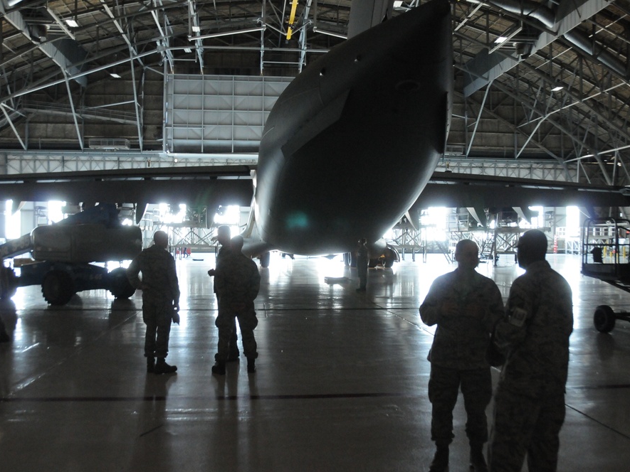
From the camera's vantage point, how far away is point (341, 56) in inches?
226

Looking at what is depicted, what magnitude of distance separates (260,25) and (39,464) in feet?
103

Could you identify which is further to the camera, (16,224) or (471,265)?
(16,224)

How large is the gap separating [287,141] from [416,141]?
1756 mm

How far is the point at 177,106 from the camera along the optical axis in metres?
35.1

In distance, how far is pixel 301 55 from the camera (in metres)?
32.8

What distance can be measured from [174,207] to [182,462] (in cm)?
1105

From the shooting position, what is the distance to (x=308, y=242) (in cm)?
1007

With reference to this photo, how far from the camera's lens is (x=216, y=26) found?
2985 cm

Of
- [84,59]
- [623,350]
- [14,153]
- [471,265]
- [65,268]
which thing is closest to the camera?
[471,265]

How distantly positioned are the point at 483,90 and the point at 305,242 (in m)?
33.7

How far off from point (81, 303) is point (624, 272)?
35.2 feet

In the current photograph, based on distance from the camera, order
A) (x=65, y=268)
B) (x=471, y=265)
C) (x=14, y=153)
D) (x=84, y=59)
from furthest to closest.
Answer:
(x=14, y=153), (x=84, y=59), (x=65, y=268), (x=471, y=265)

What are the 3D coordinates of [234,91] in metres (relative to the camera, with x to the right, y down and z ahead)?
(-5.71, -10.28, 35.34)

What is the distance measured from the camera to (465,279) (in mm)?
3307

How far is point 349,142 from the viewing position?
6.36 metres

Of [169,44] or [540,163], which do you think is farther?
[540,163]

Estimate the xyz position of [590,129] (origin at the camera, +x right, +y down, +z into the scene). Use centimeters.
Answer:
(2103, -813, 3805)

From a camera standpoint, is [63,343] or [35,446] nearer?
[35,446]

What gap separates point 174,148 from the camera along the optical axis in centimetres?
3562

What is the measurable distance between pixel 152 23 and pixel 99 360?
30681 millimetres

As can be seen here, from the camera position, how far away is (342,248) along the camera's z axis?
10.7 m

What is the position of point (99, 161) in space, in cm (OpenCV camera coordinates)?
(-1695, -590, 3911)
